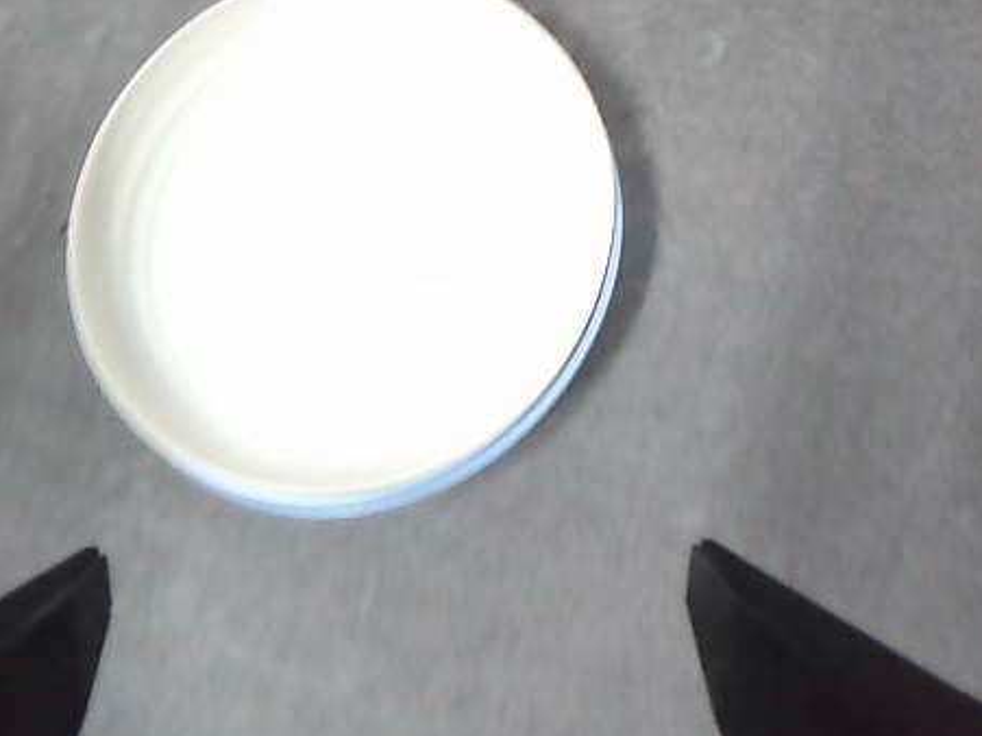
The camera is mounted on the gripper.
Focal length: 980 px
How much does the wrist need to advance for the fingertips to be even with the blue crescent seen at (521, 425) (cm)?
18.9 centimetres
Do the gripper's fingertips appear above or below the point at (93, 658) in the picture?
Above
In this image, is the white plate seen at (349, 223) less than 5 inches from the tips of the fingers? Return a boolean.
False
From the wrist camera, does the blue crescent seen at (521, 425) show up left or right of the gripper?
Right
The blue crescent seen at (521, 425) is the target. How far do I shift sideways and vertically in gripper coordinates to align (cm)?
Right by 4.0 centimetres, down by 7.2 centimetres
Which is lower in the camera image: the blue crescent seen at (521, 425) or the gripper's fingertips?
The gripper's fingertips
